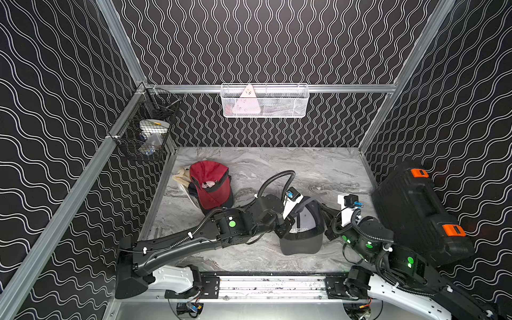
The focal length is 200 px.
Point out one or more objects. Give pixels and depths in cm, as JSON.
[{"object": "red and black cap", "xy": [211, 182], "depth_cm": 95.3}]
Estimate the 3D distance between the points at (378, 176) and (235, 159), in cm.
81.7
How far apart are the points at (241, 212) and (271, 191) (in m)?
0.529
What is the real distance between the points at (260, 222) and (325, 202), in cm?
60.8
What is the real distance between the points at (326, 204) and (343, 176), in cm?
21.7
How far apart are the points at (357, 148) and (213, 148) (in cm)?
90.3
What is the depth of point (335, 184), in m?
1.065
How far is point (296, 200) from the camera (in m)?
0.567
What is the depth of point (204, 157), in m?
1.187
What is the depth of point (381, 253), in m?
0.460
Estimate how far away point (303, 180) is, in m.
1.081
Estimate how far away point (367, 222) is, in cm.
49.3
